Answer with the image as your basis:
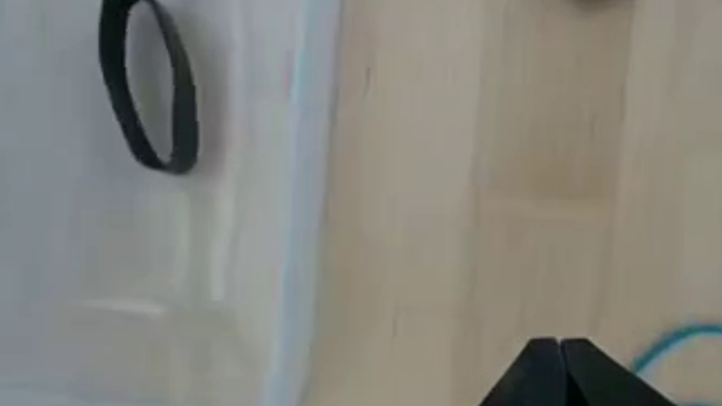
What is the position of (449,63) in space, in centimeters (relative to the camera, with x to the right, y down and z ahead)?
(3.0, -4.5, 23.9)

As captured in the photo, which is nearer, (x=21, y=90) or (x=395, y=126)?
(x=395, y=126)

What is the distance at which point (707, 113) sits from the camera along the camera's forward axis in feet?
0.74

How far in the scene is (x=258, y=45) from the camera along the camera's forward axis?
0.820ft

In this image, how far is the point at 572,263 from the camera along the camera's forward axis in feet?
0.76

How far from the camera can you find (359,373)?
24.2 cm

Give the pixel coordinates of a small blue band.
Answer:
(714, 368)

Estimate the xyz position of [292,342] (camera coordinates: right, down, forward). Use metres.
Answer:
(-0.022, 0.047, 0.246)

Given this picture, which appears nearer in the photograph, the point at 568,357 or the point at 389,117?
the point at 568,357

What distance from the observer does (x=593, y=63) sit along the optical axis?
23.1 centimetres

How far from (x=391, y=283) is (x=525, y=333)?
0.05 metres

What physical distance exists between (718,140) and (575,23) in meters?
0.06

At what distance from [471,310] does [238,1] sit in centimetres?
12.8

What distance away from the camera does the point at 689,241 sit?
0.22 m

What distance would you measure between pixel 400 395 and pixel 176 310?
8.0cm

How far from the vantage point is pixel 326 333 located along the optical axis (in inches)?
9.60

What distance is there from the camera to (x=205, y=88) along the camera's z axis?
0.829 feet

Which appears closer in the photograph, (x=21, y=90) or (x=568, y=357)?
(x=568, y=357)
